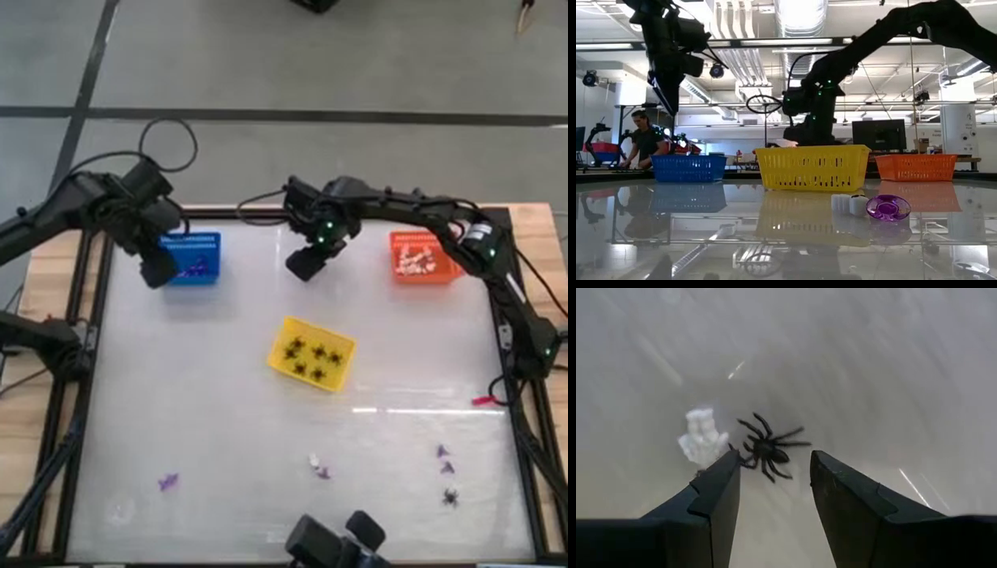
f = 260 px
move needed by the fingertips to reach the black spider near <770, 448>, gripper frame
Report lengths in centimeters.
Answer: left 0.4 centimetres / up 0.5 centimetres / forward 0.6 centimetres
